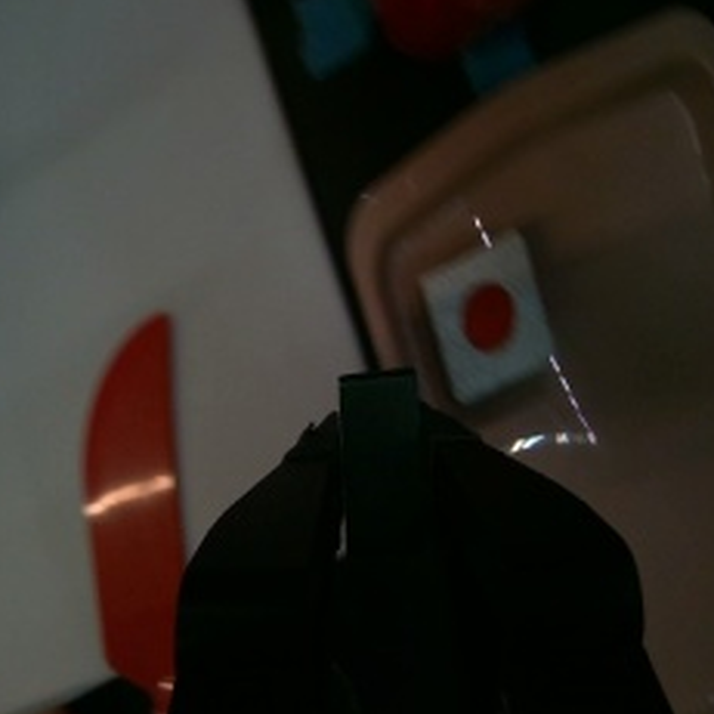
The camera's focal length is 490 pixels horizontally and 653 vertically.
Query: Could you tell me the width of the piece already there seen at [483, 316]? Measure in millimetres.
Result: 39 millimetres
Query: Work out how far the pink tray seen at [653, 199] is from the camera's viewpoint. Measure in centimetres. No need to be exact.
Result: 18 centimetres
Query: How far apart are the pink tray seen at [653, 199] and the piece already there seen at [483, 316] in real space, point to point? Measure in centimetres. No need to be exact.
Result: 7 centimetres
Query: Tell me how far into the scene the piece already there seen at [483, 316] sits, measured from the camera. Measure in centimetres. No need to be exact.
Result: 18 centimetres
